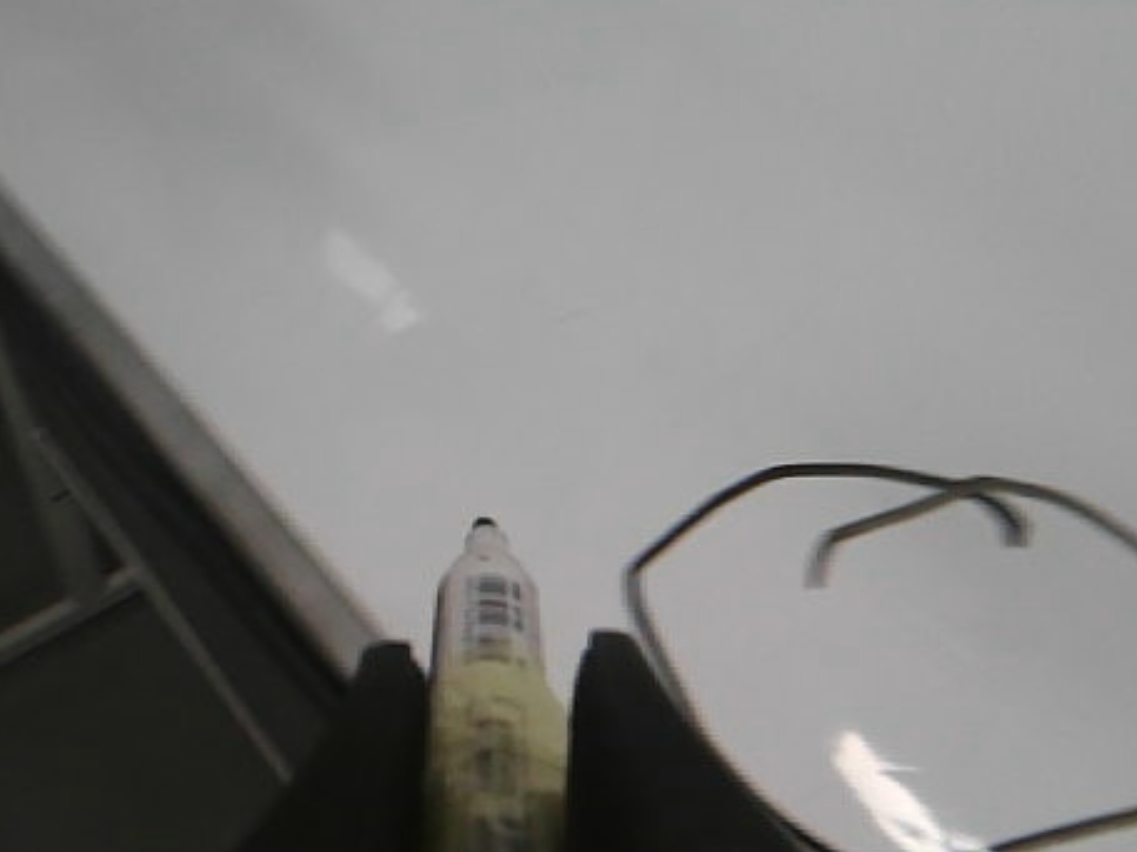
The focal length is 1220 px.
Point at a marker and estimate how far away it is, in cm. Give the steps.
Position in the image: (496, 728)
Opposite edges: (427, 773), (562, 771)
Apparent size = √((562 − 427)² + (773 − 771)²) = 135 px
Actual size ≈ 1.1 cm
Depth = focal length × actual size / apparent size = 1220 × 1.1 / 135 = 9.9 cm
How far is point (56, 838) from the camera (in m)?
1.241
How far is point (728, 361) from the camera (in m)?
0.376
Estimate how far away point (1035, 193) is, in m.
0.342
